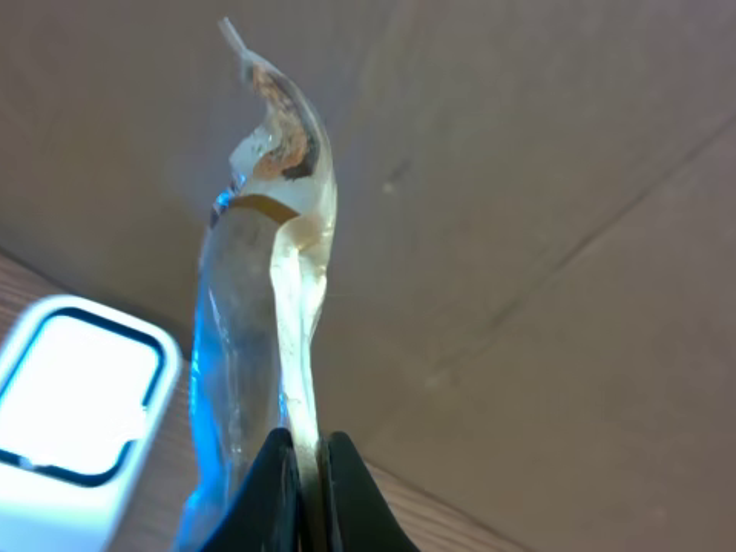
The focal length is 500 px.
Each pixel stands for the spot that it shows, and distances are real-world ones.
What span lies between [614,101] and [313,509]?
0.696 ft

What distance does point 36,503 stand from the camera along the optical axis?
0.23 meters

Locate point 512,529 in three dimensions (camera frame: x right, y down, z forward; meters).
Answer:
(0.120, 0.212, 0.428)

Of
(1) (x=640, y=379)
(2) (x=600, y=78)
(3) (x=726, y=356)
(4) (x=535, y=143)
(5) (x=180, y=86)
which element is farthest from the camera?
(1) (x=640, y=379)

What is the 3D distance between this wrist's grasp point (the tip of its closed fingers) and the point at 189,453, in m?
0.28

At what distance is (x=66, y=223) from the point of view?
344 mm

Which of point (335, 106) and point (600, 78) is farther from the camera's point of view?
point (335, 106)

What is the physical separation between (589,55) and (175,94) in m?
0.20

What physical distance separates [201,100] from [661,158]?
0.23m

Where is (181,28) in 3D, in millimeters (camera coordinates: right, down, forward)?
(-94, -125, 241)

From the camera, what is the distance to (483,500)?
41.5 centimetres

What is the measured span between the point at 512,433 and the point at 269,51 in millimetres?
291

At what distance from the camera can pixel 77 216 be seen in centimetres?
33.7

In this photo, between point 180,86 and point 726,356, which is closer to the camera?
point 180,86

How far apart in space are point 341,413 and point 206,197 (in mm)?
198

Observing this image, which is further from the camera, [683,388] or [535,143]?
[683,388]

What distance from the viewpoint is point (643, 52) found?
20.6 cm

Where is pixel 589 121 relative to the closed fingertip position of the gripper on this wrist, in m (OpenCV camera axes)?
(0.105, -0.102, 0.131)

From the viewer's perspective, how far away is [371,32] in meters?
0.22

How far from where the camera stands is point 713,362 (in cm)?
28.6

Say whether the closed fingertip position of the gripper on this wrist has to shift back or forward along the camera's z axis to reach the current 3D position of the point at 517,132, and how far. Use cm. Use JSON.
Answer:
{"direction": "forward", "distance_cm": 14.0}

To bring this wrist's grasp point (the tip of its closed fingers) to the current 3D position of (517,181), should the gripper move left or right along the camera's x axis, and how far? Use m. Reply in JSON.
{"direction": "right", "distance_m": 0.081}

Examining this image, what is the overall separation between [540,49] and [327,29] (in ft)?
0.30

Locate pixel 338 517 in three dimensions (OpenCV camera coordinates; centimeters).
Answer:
(-0.4, 3.0, 6.2)

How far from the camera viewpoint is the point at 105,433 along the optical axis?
24.9 centimetres

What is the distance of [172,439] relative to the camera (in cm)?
33.5

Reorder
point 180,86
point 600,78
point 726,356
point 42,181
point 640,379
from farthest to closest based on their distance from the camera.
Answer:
point 42,181
point 640,379
point 726,356
point 180,86
point 600,78
